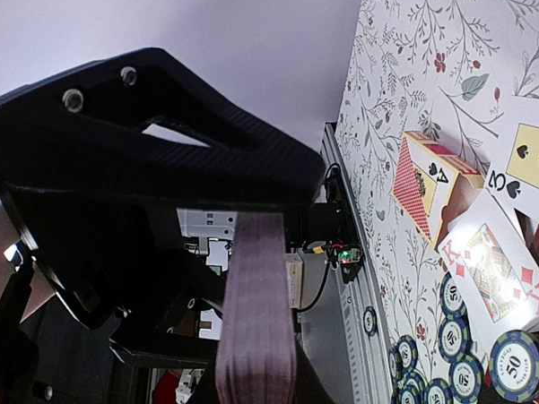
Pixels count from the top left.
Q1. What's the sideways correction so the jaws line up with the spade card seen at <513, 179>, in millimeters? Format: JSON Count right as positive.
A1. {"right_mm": 146}

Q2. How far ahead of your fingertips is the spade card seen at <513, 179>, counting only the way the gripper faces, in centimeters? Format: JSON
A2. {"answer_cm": 5.7}

